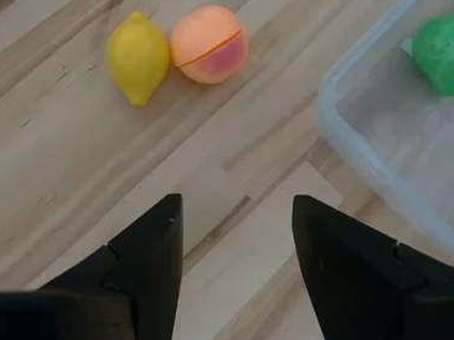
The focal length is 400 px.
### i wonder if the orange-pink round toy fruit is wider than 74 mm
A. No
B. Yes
A

